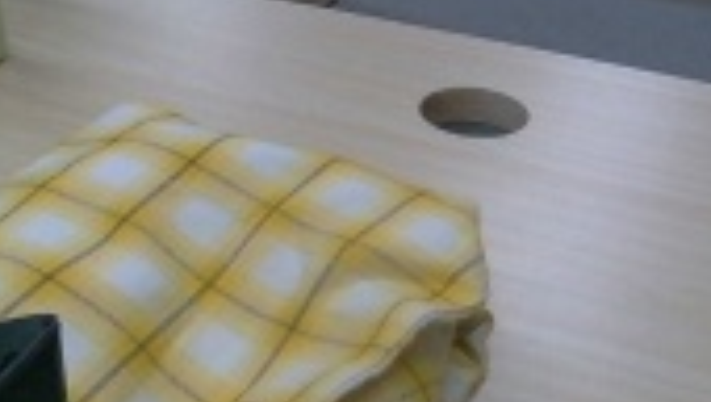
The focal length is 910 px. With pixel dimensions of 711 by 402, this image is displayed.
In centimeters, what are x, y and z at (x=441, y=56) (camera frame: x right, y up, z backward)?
(4.4, 7.3, -47.5)

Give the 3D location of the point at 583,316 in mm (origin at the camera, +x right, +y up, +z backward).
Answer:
(76, -39, -300)

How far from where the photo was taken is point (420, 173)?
1.230 feet

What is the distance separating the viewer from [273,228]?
264 millimetres

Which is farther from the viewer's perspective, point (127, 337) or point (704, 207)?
point (704, 207)

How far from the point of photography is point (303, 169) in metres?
0.277

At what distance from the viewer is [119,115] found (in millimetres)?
301

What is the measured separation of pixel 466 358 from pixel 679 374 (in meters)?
0.069

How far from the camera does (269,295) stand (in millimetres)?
253

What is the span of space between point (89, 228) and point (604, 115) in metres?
0.259

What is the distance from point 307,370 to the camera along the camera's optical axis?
22.6 cm

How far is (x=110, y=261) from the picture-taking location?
24.5 cm

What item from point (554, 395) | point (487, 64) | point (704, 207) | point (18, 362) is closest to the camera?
point (18, 362)

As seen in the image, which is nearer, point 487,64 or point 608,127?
point 608,127

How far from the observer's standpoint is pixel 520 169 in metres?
0.380

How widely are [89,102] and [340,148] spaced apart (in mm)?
117

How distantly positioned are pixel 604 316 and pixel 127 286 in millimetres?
156

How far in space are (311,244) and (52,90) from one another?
0.219 metres

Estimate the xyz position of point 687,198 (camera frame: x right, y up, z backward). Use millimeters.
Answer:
(134, 0, -365)

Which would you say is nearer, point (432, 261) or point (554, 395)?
point (432, 261)

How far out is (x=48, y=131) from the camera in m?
0.392

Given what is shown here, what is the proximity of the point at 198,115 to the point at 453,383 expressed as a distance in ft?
0.651

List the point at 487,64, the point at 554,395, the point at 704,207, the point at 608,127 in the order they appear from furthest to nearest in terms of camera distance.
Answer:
the point at 487,64 > the point at 608,127 > the point at 704,207 > the point at 554,395
